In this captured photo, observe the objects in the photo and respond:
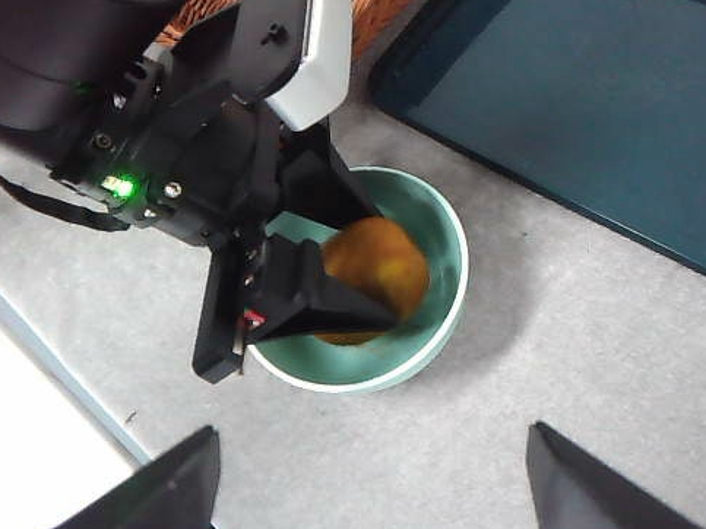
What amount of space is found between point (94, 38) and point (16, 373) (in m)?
0.301

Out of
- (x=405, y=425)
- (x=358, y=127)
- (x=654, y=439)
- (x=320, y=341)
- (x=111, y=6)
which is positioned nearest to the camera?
(x=111, y=6)

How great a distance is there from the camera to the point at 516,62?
1.342 ft

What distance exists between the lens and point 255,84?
20.9 centimetres

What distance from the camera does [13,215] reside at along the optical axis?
48.7 cm

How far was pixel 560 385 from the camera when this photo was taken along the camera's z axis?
1.056ft

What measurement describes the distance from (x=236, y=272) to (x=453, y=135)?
0.601 feet

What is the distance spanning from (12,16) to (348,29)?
3.94 inches

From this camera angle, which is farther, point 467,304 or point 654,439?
point 467,304

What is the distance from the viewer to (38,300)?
0.446m

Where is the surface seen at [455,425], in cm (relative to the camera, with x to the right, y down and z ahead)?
(5.2, 8.2, 32.9)

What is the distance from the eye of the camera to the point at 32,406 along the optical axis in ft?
1.351

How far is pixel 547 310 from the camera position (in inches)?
13.39

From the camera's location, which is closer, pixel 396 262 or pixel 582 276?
pixel 396 262

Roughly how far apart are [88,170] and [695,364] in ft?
0.908

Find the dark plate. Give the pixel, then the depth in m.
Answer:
(610, 101), 0.377 m

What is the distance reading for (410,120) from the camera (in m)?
0.412

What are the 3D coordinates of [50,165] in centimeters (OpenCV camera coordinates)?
(-10.7, -3.5, 24.0)

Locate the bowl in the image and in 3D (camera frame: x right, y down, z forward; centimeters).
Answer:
(445,252), at (4.8, -0.6, 34.3)
